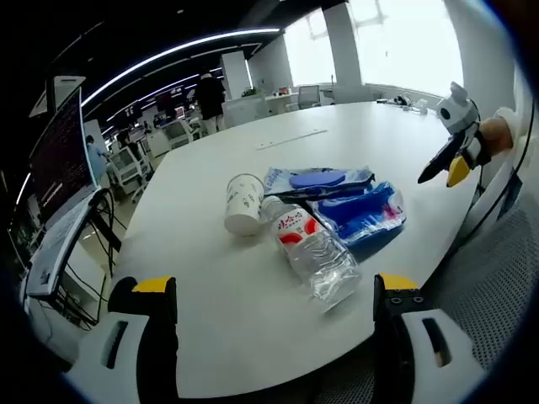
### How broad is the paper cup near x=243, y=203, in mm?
around 52 millimetres

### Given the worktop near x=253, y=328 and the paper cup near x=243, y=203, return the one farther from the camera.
the paper cup

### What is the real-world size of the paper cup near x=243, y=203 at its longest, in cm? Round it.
around 10 centimetres

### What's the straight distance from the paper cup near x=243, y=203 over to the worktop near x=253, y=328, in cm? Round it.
around 17 centimetres

